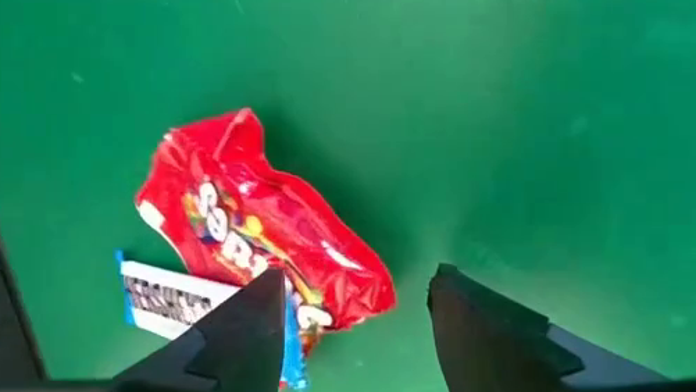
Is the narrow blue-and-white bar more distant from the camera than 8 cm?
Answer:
yep
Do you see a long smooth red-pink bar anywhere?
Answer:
nope
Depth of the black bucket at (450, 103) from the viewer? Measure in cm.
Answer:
not found
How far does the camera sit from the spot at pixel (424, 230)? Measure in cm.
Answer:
12
